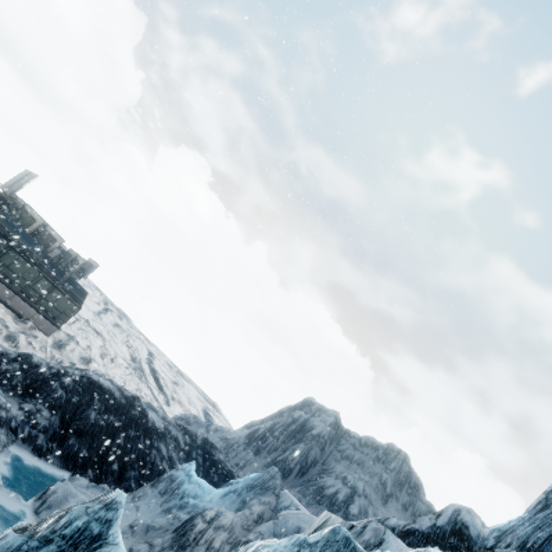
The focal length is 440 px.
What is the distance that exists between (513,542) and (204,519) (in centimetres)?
1233

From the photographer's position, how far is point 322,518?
357 inches

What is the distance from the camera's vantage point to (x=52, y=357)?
29255mm

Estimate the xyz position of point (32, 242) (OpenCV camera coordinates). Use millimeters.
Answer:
(-14544, -2356, 29441)

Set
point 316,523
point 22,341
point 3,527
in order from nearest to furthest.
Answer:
point 316,523, point 3,527, point 22,341

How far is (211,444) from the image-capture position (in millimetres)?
29897

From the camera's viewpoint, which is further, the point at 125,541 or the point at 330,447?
the point at 330,447

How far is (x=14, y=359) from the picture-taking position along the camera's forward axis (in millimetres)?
20192

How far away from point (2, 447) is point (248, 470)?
2307cm

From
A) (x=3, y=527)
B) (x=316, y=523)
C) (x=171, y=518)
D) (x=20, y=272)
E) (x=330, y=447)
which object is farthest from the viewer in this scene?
(x=330, y=447)

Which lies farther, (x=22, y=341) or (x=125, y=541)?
(x=22, y=341)

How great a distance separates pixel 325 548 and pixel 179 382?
5944cm

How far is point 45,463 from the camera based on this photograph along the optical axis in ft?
57.0

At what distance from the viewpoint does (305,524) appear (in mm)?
14415

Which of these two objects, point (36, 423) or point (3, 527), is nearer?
point (3, 527)

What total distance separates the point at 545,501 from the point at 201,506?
14.9 metres

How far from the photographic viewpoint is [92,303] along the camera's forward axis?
5404 centimetres

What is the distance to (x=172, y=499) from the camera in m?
16.0

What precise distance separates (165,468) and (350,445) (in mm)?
19705

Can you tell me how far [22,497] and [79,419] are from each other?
17.5ft

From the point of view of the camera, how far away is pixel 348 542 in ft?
23.7

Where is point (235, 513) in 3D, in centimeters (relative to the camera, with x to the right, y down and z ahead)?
(-103, 688, 1435)

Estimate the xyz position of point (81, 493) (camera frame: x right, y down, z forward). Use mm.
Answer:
(-5869, 6614, 15819)
